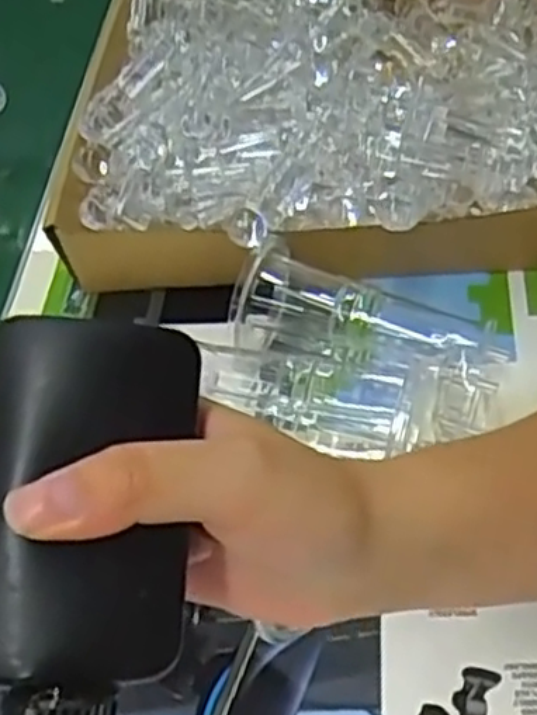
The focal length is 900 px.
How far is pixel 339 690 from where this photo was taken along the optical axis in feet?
1.250

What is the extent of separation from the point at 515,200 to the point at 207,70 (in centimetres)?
19.6

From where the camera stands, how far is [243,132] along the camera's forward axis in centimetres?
49.0

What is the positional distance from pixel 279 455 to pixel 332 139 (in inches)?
10.86

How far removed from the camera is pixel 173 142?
500mm

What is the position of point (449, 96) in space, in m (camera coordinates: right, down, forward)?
(0.102, -0.147, 0.487)

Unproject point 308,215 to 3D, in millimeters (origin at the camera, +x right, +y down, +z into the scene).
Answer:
(23, -80, 496)

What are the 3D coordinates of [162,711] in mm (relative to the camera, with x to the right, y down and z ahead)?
(-42, 145, 389)

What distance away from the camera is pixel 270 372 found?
17.43 inches

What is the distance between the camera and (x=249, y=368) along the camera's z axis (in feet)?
1.451

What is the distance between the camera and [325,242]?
47.8cm

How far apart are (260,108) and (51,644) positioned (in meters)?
0.365

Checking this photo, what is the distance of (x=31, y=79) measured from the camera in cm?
78.6

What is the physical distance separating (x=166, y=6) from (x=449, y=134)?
275mm

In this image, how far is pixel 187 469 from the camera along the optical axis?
0.757ft

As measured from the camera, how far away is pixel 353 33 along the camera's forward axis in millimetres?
592
